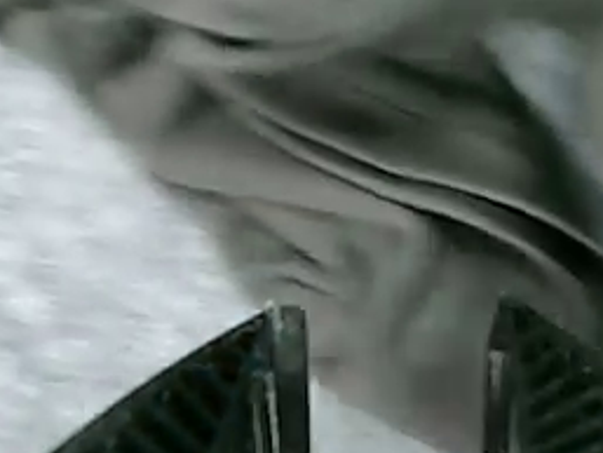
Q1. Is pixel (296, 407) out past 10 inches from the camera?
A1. no

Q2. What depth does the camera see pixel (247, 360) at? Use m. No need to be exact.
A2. 0.12 metres

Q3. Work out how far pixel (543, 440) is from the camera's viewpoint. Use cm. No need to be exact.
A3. 10 centimetres

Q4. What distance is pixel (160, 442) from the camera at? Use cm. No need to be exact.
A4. 10 centimetres

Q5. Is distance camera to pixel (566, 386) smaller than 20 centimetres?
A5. yes

